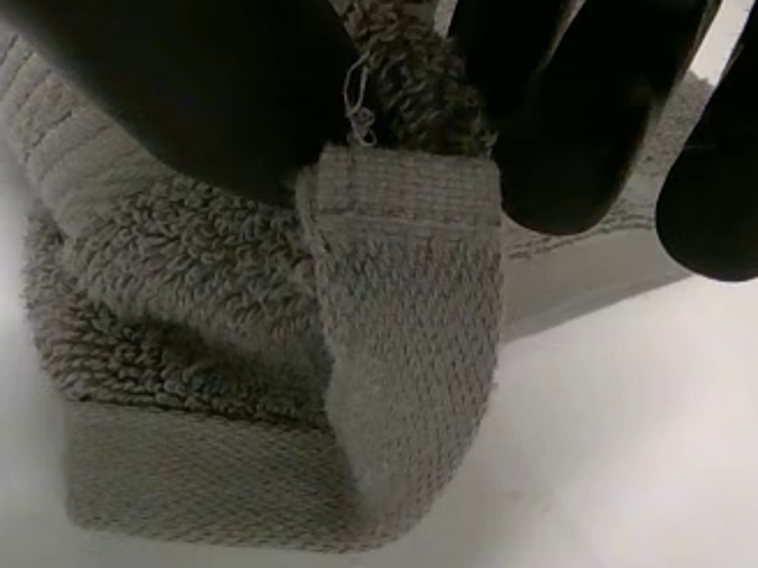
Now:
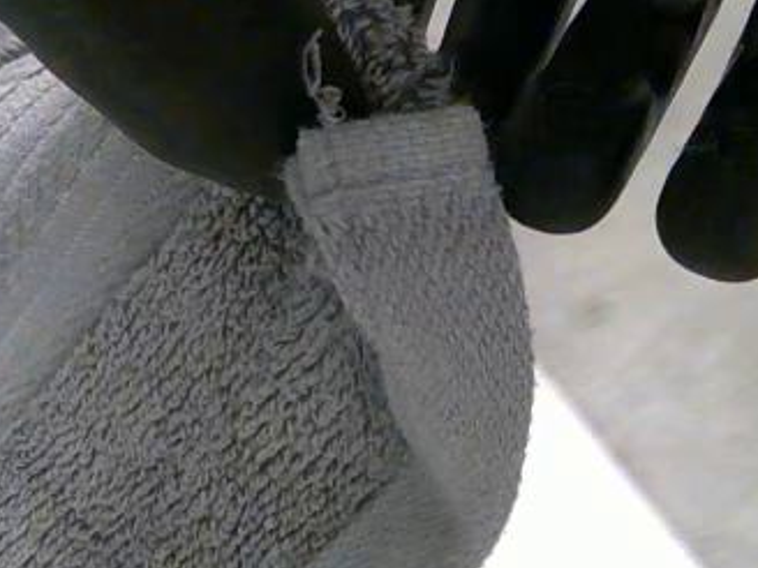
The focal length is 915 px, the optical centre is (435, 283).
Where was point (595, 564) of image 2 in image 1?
out of view
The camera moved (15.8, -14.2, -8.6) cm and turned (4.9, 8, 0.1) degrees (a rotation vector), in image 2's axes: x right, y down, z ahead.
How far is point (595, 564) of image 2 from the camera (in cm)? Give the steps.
Same point in image 1: out of view, so can't triangulate
Estimated depth ≈ 62.9 cm
